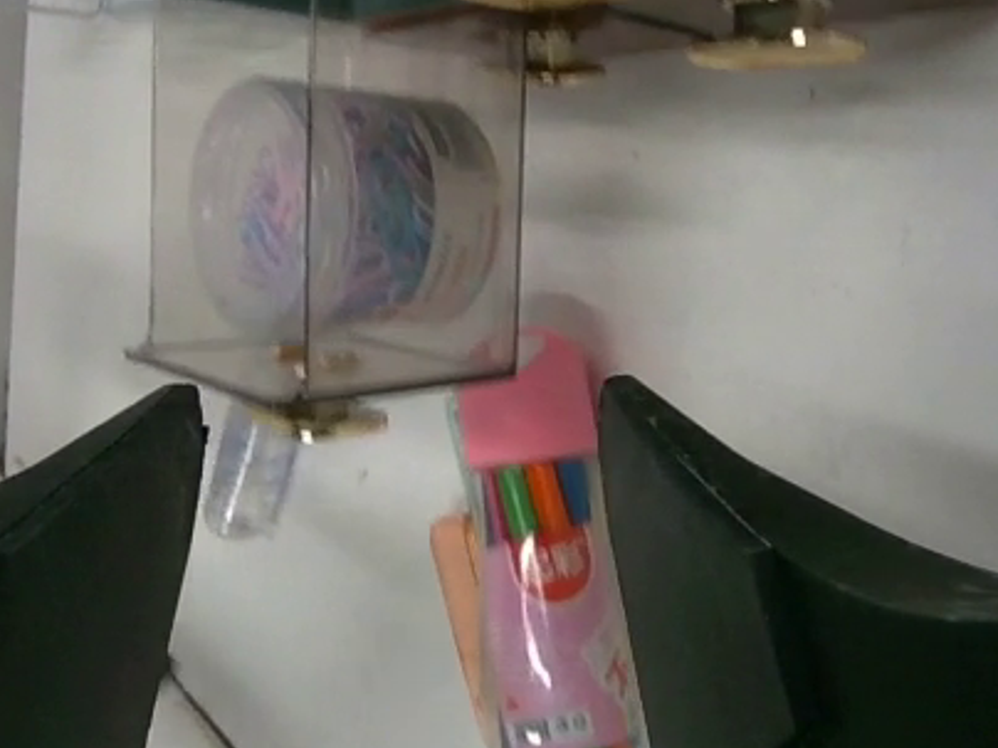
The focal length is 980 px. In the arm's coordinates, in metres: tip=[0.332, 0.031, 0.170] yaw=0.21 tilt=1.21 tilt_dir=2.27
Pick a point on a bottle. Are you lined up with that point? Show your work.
Bottle: at (250, 475)
Spot straight below the gripper: (884, 381)
Offset right in the image ≈ -0.322 m
Offset up in the image ≈ -0.046 m
Image right, in the arm's axes = (cos(yaw), sin(yaw)) = (cos(0.21), sin(0.21)) = (0.978, 0.208)
Image up, in the arm's axes = (-sin(yaw), cos(yaw)) = (-0.208, 0.978)
Move = offset right × image right + offset up × image up = -0.322 × (0.978, 0.208) + (-0.046) × (-0.208, 0.978) = (-0.305, -0.112) m
Goal = tip + move = (0.332, 0.031) + (-0.305, -0.112) = (0.027, -0.081) m
Distance to move = √((-0.305)² + (-0.112)²) = 0.325 m
Lined up (within 0.02 m)? 0.325 ≥ 0.02, so no
